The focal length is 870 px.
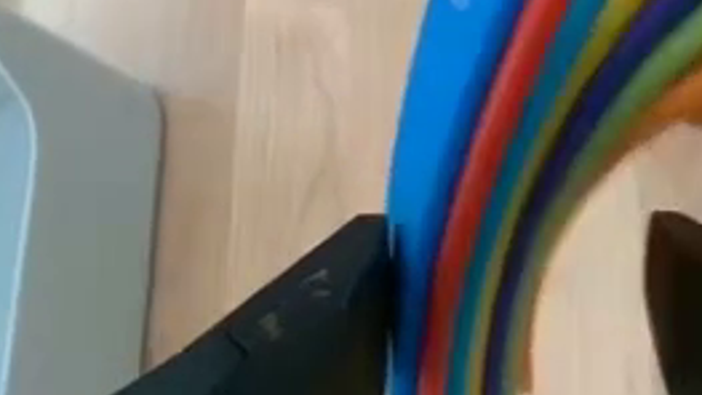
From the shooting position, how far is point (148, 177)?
315 mm

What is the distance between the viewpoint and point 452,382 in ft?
0.34

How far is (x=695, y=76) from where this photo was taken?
7.4 cm

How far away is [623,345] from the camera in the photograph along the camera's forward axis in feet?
0.72

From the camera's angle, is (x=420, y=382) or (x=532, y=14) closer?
(x=532, y=14)

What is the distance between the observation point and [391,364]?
0.10m

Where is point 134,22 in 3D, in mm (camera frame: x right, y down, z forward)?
(-85, -70, 349)

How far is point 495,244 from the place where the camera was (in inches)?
3.57

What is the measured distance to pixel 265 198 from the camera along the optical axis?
0.29m

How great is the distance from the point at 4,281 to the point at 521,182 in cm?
31.1

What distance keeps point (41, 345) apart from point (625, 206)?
17.3cm

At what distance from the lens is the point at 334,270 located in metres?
0.09

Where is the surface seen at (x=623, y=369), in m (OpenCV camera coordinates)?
(0.069, 0.043, 0.217)

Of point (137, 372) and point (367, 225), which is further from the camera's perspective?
point (137, 372)

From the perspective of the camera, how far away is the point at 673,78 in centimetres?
7.4

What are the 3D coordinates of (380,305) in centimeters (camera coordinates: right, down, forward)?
(0.3, 1.1, 9.2)

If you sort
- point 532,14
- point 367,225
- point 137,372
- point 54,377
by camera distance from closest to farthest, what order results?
point 532,14, point 367,225, point 54,377, point 137,372

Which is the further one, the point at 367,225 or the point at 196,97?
the point at 196,97

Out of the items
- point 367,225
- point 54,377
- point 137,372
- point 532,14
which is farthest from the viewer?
point 137,372

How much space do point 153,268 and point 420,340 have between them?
0.752ft

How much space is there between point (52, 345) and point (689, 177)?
0.19m

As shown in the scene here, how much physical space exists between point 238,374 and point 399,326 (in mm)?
37

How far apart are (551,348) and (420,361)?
136 mm
